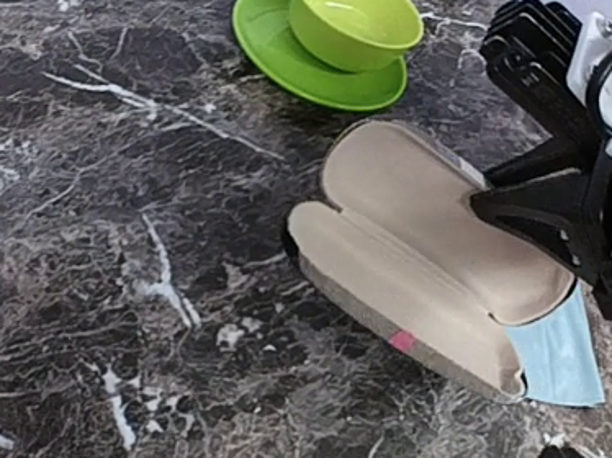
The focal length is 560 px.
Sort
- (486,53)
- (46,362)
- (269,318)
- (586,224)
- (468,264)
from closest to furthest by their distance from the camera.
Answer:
(486,53) < (586,224) < (46,362) < (468,264) < (269,318)

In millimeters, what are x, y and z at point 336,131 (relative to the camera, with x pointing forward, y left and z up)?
(404, -22, 71)

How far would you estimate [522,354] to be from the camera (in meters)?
0.356

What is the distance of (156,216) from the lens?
30.8cm

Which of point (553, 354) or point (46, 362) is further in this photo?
point (553, 354)

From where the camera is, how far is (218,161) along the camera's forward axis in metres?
0.348

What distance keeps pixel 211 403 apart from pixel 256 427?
2.5 cm

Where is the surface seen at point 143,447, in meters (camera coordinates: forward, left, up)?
(0.240, 0.075, -0.101)

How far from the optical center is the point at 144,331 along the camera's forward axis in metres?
0.271

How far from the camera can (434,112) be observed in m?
0.467

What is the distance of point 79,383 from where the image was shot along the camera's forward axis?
24.3 centimetres

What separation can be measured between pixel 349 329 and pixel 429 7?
0.415 metres

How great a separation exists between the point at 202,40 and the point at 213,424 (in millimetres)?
278

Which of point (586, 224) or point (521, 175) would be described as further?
point (521, 175)

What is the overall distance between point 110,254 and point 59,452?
0.352ft

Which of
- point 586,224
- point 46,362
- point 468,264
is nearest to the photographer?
point 586,224

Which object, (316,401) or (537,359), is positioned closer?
(316,401)

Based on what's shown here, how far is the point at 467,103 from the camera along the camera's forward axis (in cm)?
49.7

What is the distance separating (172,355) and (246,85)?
0.684 feet

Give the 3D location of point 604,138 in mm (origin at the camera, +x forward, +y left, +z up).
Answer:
(169, -100, 29)

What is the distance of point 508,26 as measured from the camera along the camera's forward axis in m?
0.167

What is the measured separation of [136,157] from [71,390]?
0.474 feet

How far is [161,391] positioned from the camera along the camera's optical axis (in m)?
0.258
